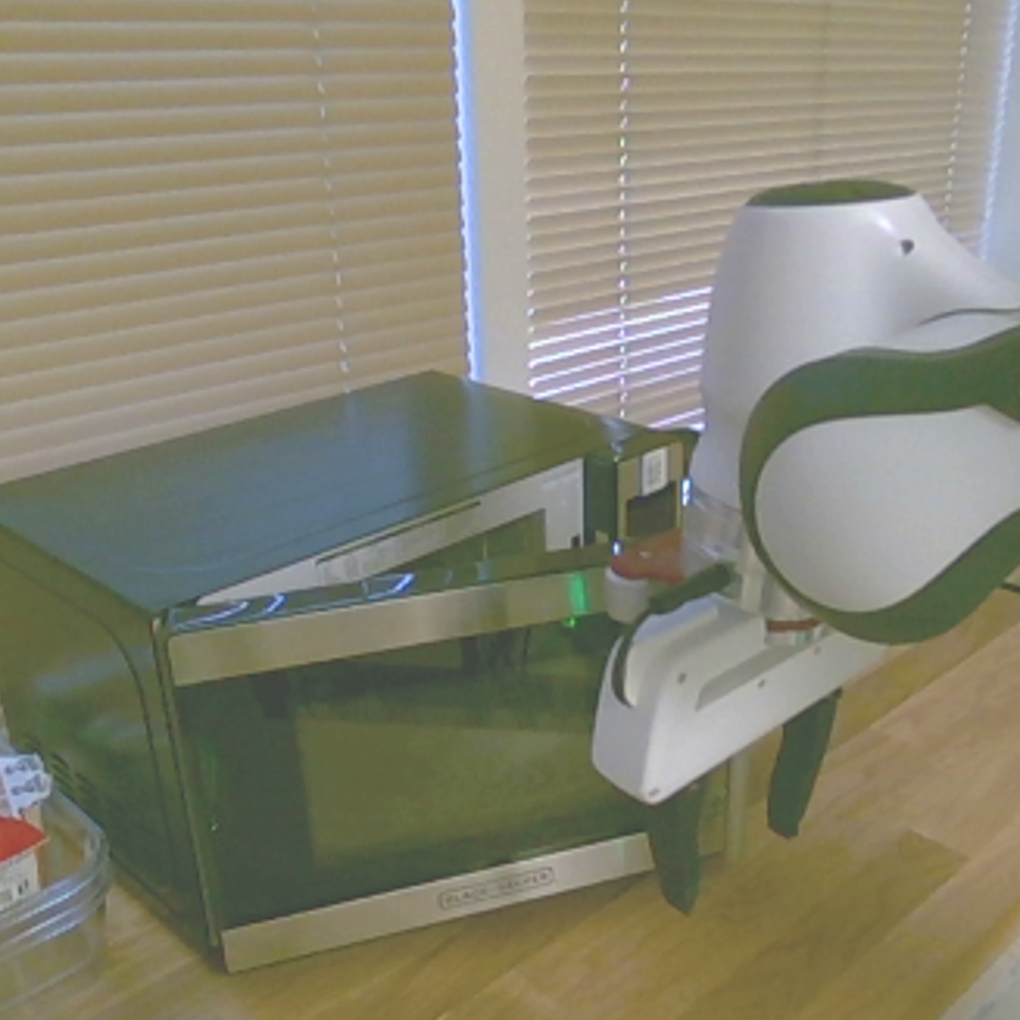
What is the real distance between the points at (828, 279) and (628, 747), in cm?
20.9
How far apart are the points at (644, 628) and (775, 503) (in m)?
0.123
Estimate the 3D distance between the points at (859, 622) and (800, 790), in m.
0.271
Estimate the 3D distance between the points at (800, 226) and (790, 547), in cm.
14.0
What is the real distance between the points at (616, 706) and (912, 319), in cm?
19.9
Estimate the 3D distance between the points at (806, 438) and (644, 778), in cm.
19.4
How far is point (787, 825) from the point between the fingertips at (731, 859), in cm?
4.0
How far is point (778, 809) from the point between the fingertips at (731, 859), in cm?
4.1
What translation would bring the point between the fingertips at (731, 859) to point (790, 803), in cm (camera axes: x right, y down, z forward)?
3.3, -2.8, 1.2
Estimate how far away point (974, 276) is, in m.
0.466
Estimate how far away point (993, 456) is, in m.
0.369
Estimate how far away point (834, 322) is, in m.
0.481
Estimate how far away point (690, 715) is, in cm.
54.1
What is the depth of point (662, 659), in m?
0.518
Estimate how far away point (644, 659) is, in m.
0.522
